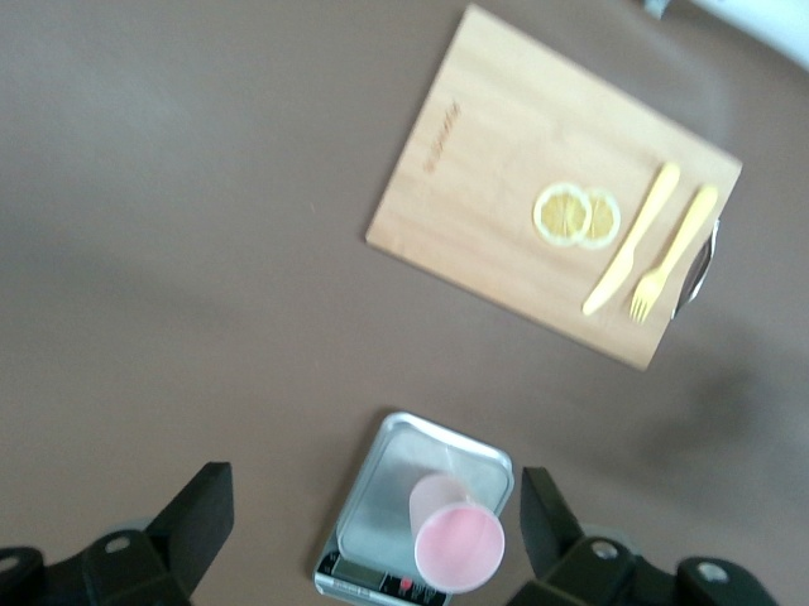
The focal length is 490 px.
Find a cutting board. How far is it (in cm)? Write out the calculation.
Pixel: (515, 120)
Opposite edges: (416, 122), (696, 254)
Size in pixels = √((696 - 416)² + (254 - 122)²) = 310 px
Actual size ≈ 32.5 cm
Distance from the camera = focal length × actual size / size in pixels = 490 × 32.5 / 310 = 51.4 cm
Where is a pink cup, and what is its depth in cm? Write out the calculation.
Pixel: (459, 535)
Opposite edges: (415, 537), (501, 527)
Size in pixels = √((501 - 415)² + (537 - 527)²) = 87 px
Actual size ≈ 7.1 cm
Distance from the camera = focal length × actual size / size in pixels = 490 × 7.1 / 87 = 40.0 cm
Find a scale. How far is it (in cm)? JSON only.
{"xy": [367, 562], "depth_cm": 48.0}
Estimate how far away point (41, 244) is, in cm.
43.5
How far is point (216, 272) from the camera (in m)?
0.460
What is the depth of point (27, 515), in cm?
45.9
